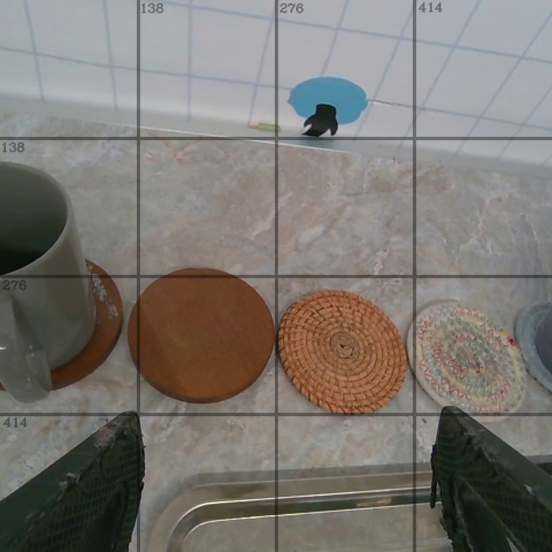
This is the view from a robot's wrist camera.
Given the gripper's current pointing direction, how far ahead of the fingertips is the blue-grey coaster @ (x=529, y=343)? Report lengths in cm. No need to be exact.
Approx. 26 cm

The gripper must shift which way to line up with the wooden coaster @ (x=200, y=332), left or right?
Left

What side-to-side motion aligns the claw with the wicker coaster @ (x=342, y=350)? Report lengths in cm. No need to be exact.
Right by 4 cm

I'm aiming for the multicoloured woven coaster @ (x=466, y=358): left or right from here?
Right

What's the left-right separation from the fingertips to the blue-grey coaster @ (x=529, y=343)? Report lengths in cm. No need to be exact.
Right by 22 cm

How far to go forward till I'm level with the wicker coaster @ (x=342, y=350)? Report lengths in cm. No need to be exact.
Approx. 22 cm

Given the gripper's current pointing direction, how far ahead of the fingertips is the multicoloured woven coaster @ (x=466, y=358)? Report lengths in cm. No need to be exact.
Approx. 24 cm

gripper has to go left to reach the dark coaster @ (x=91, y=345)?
Yes

